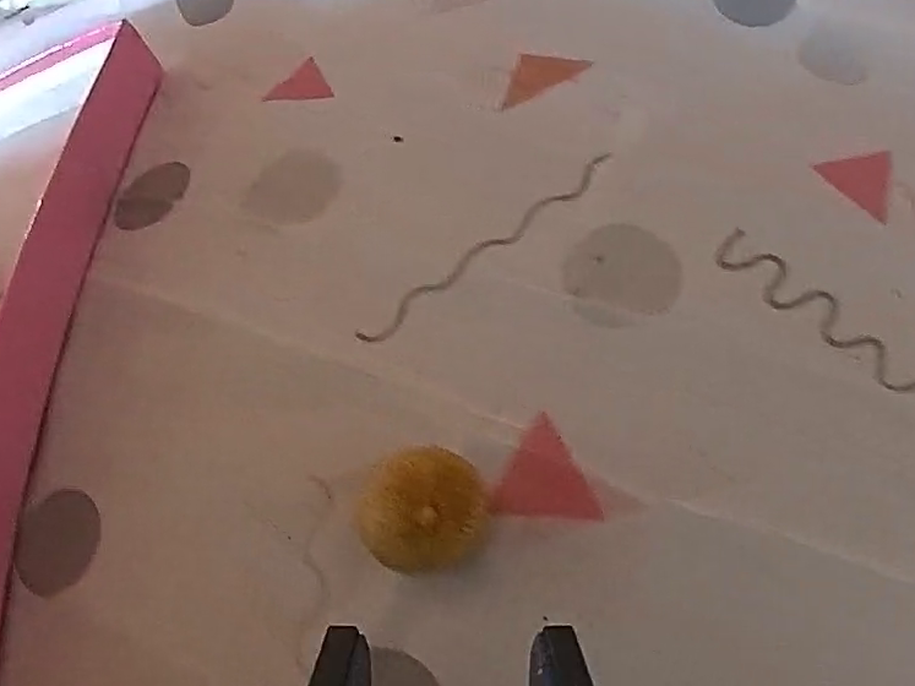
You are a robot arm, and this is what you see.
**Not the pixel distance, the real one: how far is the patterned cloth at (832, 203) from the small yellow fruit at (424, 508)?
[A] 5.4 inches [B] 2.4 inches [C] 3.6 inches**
A

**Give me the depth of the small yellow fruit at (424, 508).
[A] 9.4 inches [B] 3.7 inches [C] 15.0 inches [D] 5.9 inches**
D

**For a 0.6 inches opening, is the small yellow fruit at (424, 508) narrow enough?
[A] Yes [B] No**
B

